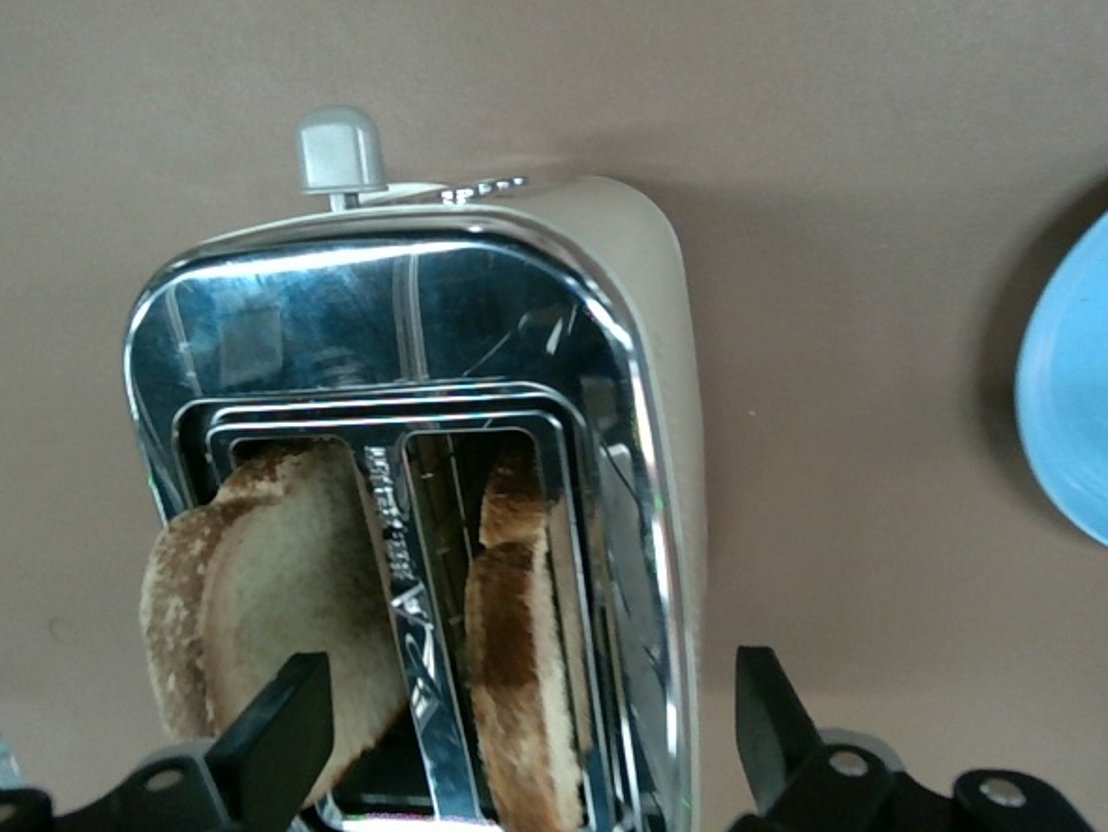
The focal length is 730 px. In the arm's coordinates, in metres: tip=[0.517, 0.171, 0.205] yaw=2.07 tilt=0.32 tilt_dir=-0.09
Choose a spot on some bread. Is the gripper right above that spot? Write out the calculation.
Bread: pixel (515, 652)
Where the gripper would land: (561, 595)
Gap right in the image ≈ -0.008 m
Gap up in the image ≈ -0.005 m
Image right, in the arm's axes = (cos(yaw), sin(yaw)) = (cos(2.07), sin(2.07)) = (-0.479, 0.878)
Image up, in the arm's axes = (-sin(yaw), cos(yaw)) = (-0.878, -0.479)
Move = gap right · image right + gap up · image up = -0.008 · (-0.479, 0.878) + (-0.005) · (-0.878, -0.479) = (0.008, -0.005) m
New position = tip + move = (0.517, 0.171) + (0.008, -0.005) = (0.525, 0.166) m
Distance to move = √(0.008² + (-0.005)²) = 0.009 m
Lined up (within 0.02 m)? 0.009 < 0.02, so yes
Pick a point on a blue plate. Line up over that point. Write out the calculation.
Blue plate: pixel (1095, 385)
Where the gripper would land: (561, 595)
Gap right in the image ≈ 0.208 m
Gap up in the image ≈ 0.003 m
Image right, in the arm's axes = (cos(yaw), sin(yaw)) = (cos(2.07), sin(2.07)) = (-0.479, 0.878)
Image up, in the arm's axes = (-sin(yaw), cos(yaw)) = (-0.878, -0.479)
Move = gap right · image right + gap up · image up = 0.208 · (-0.479, 0.878) + 0.003 · (-0.878, -0.479) = (-0.102, 0.181) m
New position = tip + move = (0.517, 0.171) + (-0.102, 0.181) = (0.415, 0.352) m
Distance to move = √((-0.102)² + 0.181²) = 0.208 m
Lined up already (within 0.02 m)? 0.208 ≥ 0.02, so no
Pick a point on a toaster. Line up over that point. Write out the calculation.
Toaster: pixel (412, 323)
Where the gripper would land: (561, 595)
Gap right in the image ≈ -0.038 m
Gap up in the image ≈ 0.070 m
Image right, in the arm's axes = (cos(yaw), sin(yaw)) = (cos(2.07), sin(2.07)) = (-0.479, 0.878)
Image up, in the arm's axes = (-sin(yaw), cos(yaw)) = (-0.878, -0.479)
Move = gap right · image right + gap up · image up = -0.038 · (-0.479, 0.878) + 0.070 · (-0.878, -0.479) = (-0.043, -0.067) m
New position = tip + move = (0.517, 0.171) + (-0.043, -0.067) = (0.474, 0.104) m
Distance to move = √((-0.043)² + (-0.067)²) = 0.080 m
Lined up already (within 0.02 m)? 0.080 ≥ 0.02, so no
